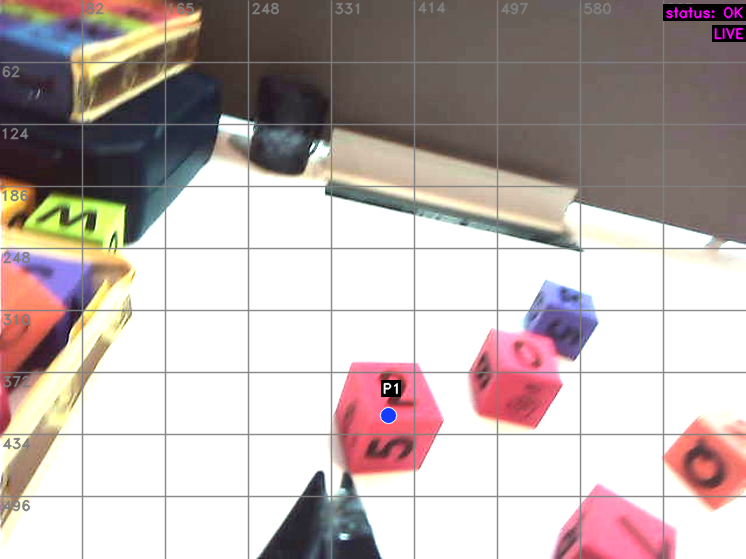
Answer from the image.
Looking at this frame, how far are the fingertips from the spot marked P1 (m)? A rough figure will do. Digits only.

0.22

